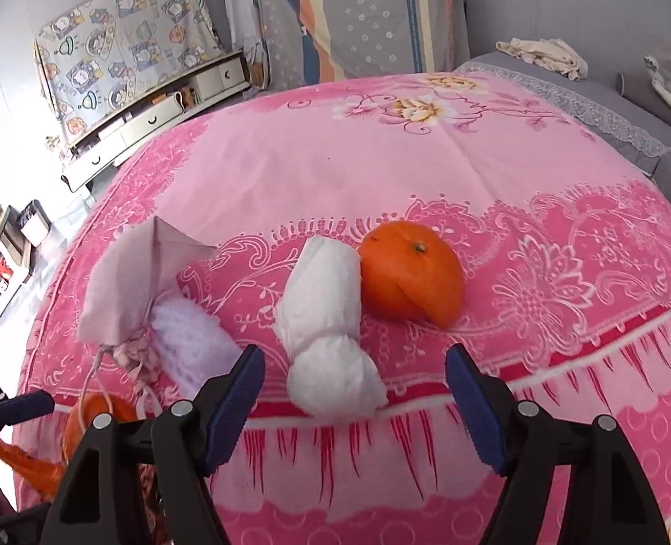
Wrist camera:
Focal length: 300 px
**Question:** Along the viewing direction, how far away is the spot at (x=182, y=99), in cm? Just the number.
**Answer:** 203.0

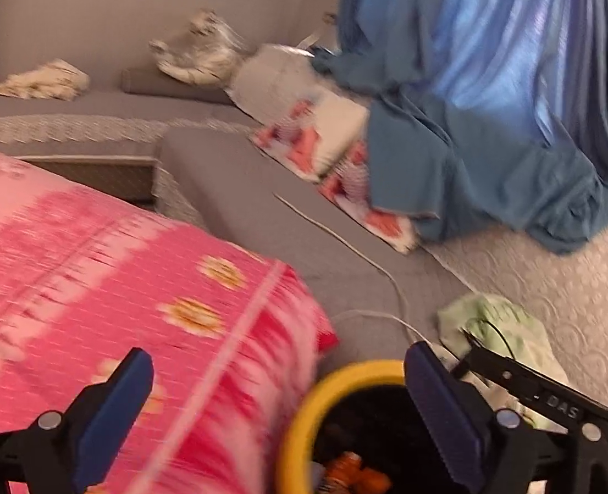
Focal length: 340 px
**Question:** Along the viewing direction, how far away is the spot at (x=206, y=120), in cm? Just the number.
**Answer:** 144.1

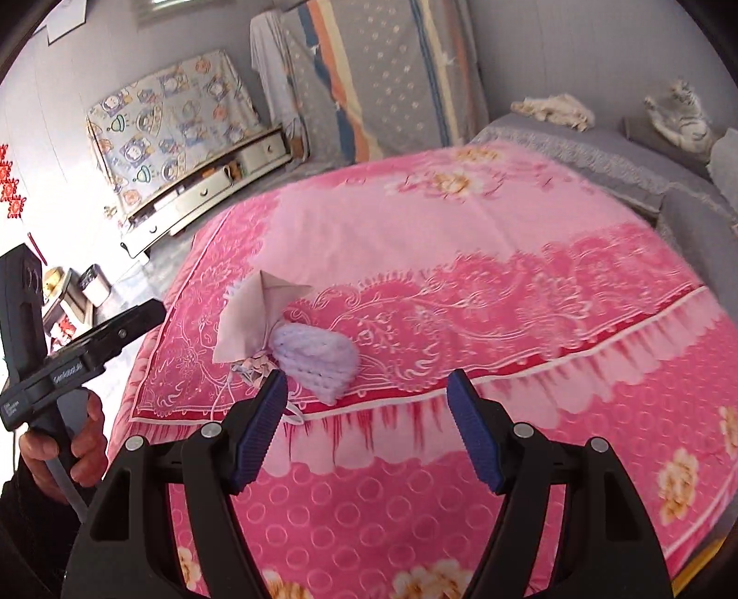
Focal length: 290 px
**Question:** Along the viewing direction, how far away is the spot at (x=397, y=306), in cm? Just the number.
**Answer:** 24.3

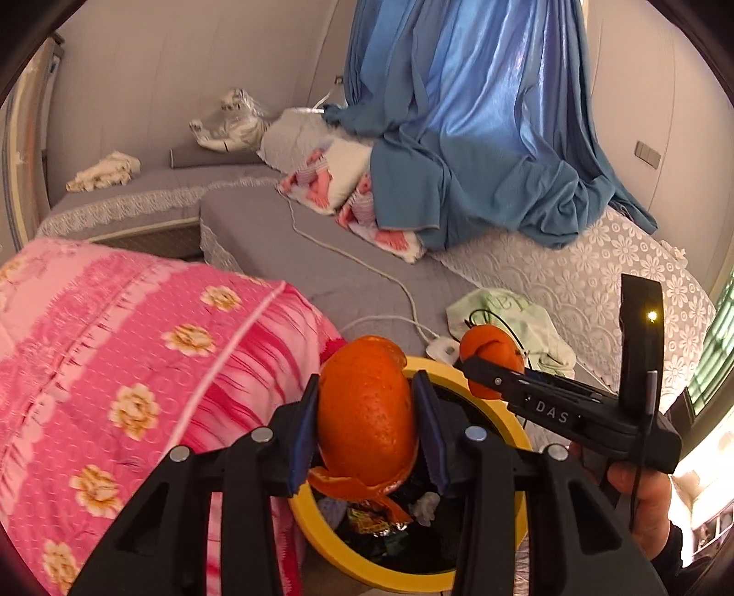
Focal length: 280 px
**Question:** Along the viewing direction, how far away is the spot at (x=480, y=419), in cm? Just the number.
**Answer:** 32.4

